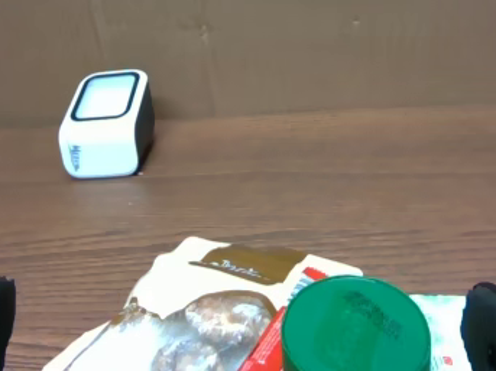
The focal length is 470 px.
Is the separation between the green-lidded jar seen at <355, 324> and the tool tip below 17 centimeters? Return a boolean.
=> True
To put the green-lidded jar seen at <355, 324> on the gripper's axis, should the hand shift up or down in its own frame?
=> Down
